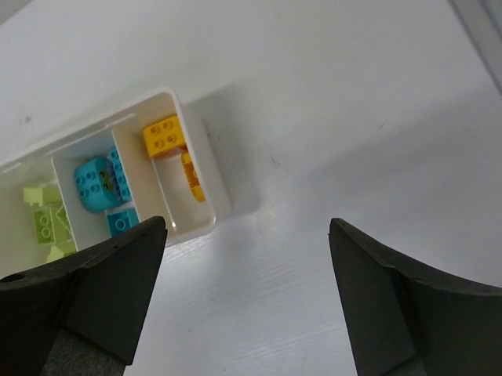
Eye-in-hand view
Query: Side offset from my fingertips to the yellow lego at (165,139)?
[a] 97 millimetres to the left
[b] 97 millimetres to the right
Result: [a] 97 millimetres to the left
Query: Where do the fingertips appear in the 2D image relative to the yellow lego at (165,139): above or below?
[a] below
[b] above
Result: [a] below
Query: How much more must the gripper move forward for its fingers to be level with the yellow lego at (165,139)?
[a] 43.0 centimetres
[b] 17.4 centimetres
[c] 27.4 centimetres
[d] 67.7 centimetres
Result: [b] 17.4 centimetres
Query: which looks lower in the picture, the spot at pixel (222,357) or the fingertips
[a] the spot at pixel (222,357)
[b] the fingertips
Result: [a] the spot at pixel (222,357)
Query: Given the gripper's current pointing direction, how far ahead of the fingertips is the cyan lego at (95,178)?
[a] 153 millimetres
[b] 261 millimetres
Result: [a] 153 millimetres
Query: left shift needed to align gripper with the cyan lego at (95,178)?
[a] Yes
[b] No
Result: [a] Yes
